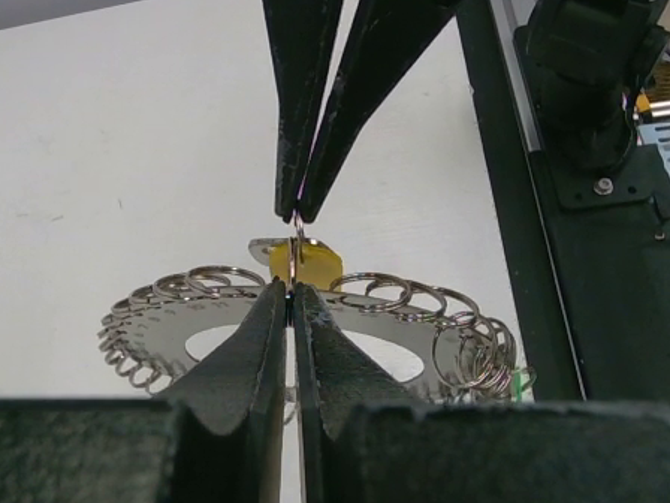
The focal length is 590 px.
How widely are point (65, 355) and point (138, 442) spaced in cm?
53.0

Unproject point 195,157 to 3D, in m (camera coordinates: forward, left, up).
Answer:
(0.573, 0.139, 0.093)

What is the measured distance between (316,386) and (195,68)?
23.74 inches

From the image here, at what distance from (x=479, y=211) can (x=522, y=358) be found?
12.6 centimetres

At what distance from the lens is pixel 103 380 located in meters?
0.489

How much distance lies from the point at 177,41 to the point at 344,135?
581 millimetres

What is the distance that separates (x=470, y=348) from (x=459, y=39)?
0.466 meters

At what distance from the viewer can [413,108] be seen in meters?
0.557

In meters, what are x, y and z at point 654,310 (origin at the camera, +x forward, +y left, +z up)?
(0.445, -0.233, -0.043)

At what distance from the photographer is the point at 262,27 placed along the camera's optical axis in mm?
633

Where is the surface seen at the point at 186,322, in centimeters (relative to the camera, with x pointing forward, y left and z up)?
(19.3, 5.0, -2.4)

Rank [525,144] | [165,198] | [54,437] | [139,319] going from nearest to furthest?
1. [54,437]
2. [139,319]
3. [525,144]
4. [165,198]

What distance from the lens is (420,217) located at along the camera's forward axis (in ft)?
1.667

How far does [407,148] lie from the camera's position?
540mm

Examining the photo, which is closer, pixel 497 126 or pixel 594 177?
pixel 594 177

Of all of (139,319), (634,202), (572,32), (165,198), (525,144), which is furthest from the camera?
(165,198)

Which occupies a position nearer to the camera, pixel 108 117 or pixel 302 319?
pixel 302 319

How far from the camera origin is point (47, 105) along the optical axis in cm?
63.9

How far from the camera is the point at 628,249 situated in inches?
18.35

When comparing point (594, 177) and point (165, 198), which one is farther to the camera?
point (165, 198)

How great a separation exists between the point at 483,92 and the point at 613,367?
0.881ft

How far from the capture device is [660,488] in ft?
0.108

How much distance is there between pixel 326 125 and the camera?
137 millimetres
